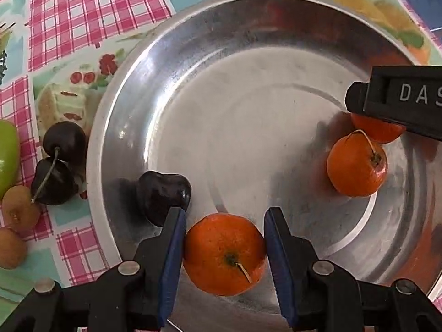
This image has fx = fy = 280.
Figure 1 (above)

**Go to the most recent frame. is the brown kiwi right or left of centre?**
Left

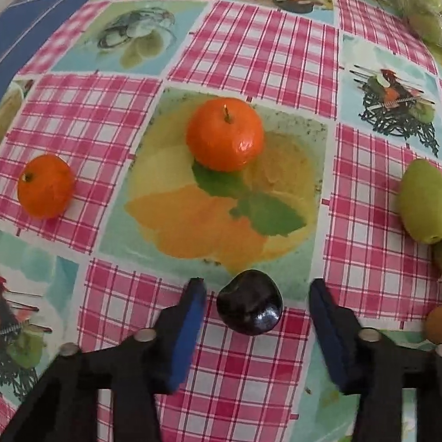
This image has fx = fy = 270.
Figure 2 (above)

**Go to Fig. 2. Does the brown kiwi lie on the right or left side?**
Right

